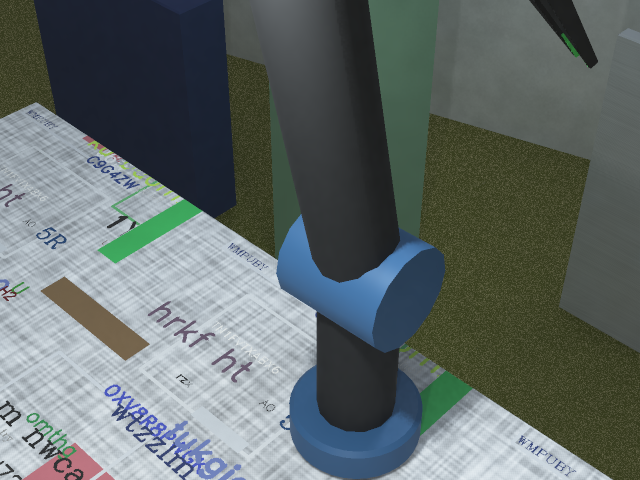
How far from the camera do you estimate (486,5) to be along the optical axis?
264.4 cm

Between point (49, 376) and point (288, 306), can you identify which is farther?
point (288, 306)

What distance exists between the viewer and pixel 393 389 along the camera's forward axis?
32.43 inches

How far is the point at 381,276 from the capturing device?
0.705 m

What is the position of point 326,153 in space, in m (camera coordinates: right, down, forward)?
(0.004, -0.053, 0.619)

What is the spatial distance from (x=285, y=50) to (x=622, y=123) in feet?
4.993

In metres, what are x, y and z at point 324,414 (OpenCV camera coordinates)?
(0.004, 0.145, 0.840)

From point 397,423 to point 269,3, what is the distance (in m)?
0.419

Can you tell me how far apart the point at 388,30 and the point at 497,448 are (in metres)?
1.198

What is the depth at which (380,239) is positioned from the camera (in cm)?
69.3

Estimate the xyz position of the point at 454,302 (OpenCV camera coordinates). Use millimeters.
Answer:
(311, 144, 2336)

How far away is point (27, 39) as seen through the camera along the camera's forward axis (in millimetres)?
3258

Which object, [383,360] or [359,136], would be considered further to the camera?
[383,360]

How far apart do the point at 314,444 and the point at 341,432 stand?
0.080ft

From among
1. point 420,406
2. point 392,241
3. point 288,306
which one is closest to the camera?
point 392,241

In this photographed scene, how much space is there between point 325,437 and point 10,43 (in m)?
2.724

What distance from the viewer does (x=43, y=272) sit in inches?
40.62

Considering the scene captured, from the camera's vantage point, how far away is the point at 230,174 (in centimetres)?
252.9

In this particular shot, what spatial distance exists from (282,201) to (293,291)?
153.4 centimetres

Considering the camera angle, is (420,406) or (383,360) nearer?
(383,360)

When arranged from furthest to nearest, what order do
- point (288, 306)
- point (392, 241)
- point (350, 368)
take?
point (288, 306) → point (350, 368) → point (392, 241)

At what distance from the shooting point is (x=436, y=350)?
2.221m

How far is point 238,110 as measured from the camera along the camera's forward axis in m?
2.945
